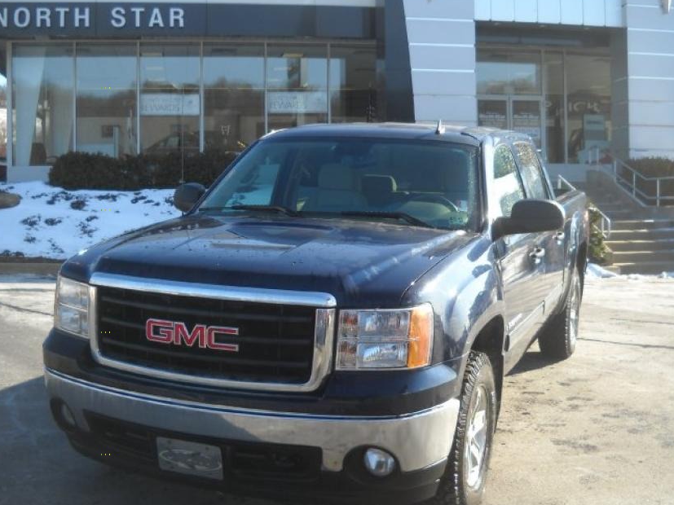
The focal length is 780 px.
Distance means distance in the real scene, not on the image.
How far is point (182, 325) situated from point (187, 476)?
1.95 ft

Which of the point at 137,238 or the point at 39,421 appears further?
the point at 39,421

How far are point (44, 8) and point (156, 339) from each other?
60.6ft

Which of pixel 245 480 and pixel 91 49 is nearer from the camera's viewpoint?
pixel 245 480

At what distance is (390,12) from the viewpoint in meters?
18.5

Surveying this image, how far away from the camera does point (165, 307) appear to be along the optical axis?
3.15 m

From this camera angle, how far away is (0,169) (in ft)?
93.3

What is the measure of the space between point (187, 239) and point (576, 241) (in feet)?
13.5

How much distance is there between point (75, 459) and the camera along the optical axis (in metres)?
4.24

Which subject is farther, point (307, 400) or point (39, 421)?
point (39, 421)

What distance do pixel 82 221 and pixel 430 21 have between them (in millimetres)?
9465

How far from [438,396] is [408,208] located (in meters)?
1.40

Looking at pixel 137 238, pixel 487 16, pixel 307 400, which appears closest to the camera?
pixel 307 400

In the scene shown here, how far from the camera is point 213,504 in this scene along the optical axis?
3.71 m

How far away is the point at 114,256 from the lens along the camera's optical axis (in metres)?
3.39

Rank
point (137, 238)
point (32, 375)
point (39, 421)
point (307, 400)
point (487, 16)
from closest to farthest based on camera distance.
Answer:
point (307, 400), point (137, 238), point (39, 421), point (32, 375), point (487, 16)

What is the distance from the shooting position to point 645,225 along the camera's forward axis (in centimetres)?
1675

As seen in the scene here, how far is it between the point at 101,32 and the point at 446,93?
8635mm

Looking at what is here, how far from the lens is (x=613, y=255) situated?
14644 millimetres

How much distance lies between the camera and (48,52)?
21273 mm

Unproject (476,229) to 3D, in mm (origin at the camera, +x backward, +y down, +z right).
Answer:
(-4022, -120, 718)

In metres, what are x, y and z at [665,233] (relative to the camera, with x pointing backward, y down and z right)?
(-16.31, -0.40, 6.89)

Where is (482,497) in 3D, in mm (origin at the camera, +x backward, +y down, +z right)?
(-3731, 1162, 693)
